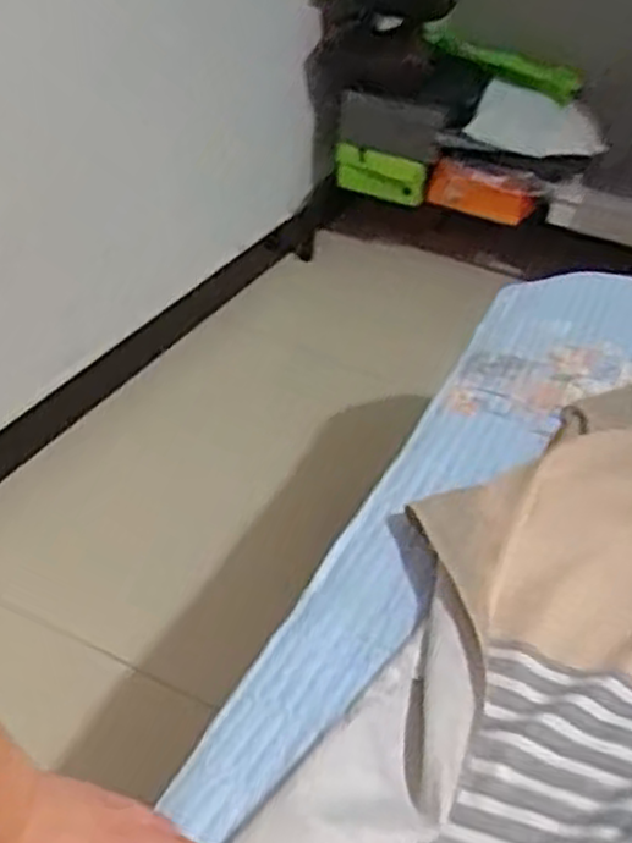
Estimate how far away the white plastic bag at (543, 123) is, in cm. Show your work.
Edges: (476, 108), (606, 147)
True size: about 25.3 cm
Size in the image = sqrt((606 - 476)^2 + (147 - 108)^2) = 136 px
Focal length: about 940 px
Distance from the camera = focal length * true size / size in the image = 940 * 25.3 / 136 = 174.9 cm
